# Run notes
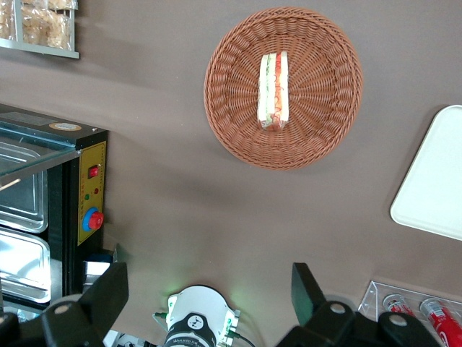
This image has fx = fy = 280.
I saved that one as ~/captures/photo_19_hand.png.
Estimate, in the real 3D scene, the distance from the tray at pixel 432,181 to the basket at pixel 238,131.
roughly 16.7 inches
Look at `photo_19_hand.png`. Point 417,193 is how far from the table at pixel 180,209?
Around 21.1 inches.
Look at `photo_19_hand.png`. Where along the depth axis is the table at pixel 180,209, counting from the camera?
About 27.2 inches.
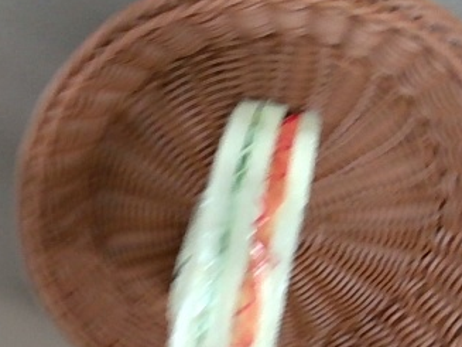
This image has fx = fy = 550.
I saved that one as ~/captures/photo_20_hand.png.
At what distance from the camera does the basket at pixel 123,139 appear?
That's 13.5 inches.
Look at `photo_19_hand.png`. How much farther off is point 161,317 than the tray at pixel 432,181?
Roughly 7.6 inches farther from the camera.
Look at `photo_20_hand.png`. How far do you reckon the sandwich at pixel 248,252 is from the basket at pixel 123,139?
4.6 inches or so.
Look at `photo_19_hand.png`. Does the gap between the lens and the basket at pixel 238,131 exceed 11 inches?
yes
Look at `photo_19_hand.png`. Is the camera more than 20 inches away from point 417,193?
yes
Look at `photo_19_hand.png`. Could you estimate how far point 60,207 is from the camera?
Maybe 22.8 inches.
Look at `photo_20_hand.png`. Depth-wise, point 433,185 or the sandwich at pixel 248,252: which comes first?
The nearer one is the sandwich at pixel 248,252.
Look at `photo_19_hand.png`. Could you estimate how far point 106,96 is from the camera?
Roughly 24.6 inches from the viewpoint.
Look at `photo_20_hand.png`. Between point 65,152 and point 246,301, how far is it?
Around 5.6 inches, point to point.
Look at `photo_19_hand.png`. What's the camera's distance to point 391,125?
22.2 inches, roughly.
